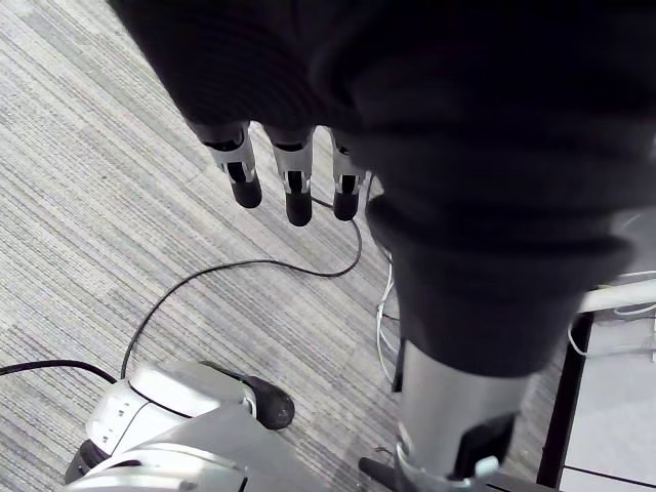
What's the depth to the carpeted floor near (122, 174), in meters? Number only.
0.534

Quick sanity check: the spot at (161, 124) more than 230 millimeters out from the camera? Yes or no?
Yes.

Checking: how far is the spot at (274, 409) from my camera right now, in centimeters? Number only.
50.3

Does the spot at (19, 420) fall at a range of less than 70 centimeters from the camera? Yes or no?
Yes.

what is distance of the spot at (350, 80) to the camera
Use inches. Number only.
2.1

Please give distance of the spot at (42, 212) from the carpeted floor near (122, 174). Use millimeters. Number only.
126

